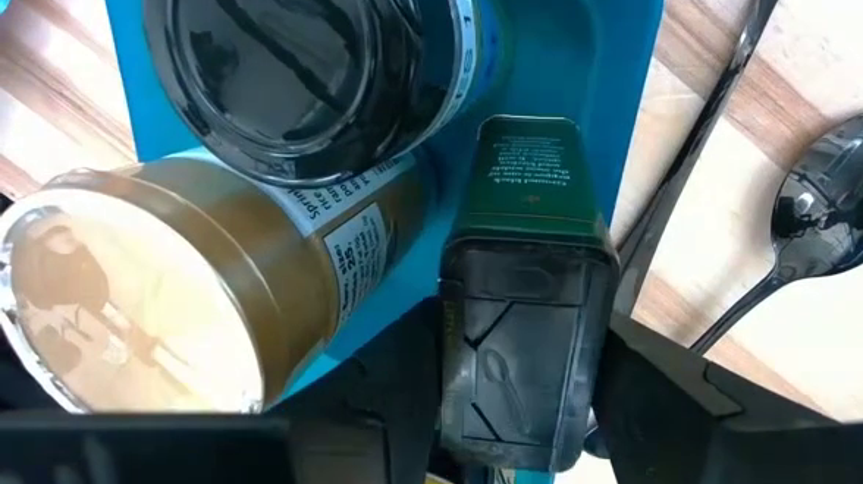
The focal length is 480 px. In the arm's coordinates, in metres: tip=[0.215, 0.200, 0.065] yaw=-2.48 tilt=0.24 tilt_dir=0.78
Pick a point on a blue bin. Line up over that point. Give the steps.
Blue bin: pixel (584, 15)
Spot straight below the gripper: (515, 318)
Gap right in the image ≈ 0.007 m
Gap up in the image ≈ 0.066 m
Image right, in the arm's axes = (cos(yaw), sin(yaw)) = (cos(-2.48), sin(-2.48)) = (-0.789, -0.614)
Image up, in the arm's axes = (-sin(yaw), cos(yaw)) = (0.614, -0.789)
Move = gap right * image right + gap up * image up = 0.007 * (-0.789, -0.614) + 0.066 * (0.614, -0.789) = (0.035, -0.056) m
Goal = tip + move = (0.215, 0.200) + (0.035, -0.056) = (0.250, 0.144) m
Length of the move = sqrt(0.035^2 + (-0.056)^2) = 0.066 m
Lined up before the move (within 0.02 m)? 0.066 >= 0.02, so no
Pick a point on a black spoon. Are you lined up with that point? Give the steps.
Black spoon: pixel (853, 185)
Spot straight below the gripper: (515, 318)
Gap right in the image ≈ 0.096 m
Gap up in the image ≈ 0.017 m
Image right, in the arm's axes = (cos(yaw), sin(yaw)) = (cos(-2.48), sin(-2.48)) = (-0.789, -0.614)
Image up, in the arm's axes = (-sin(yaw), cos(yaw)) = (0.614, -0.789)
Move = gap right * image right + gap up * image up = 0.096 * (-0.789, -0.614) + 0.017 * (0.614, -0.789) = (-0.065, -0.072) m
Goal = tip + move = (0.215, 0.200) + (-0.065, -0.072) = (0.150, 0.128) m
Length of the move = sqrt((-0.065)^2 + (-0.072)^2) = 0.097 m
Lined up (within 0.02 m)? 0.097 >= 0.02, so no
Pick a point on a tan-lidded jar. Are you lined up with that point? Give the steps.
Tan-lidded jar: pixel (191, 273)
Spot straight below the gripper: (515, 318)
Gap right in the image ≈ -0.050 m
Gap up in the image ≈ 0.022 m
Image right, in the arm's axes = (cos(yaw), sin(yaw)) = (cos(-2.48), sin(-2.48)) = (-0.789, -0.614)
Image up, in the arm's axes = (-sin(yaw), cos(yaw)) = (0.614, -0.789)
Move = gap right * image right + gap up * image up = -0.050 * (-0.789, -0.614) + 0.022 * (0.614, -0.789) = (0.053, 0.013) m
Goal = tip + move = (0.215, 0.200) + (0.053, 0.013) = (0.268, 0.213) m
Length of the move = sqrt(0.053^2 + 0.013^2) = 0.055 m
Lined up (within 0.02 m)? 0.055 >= 0.02, so no
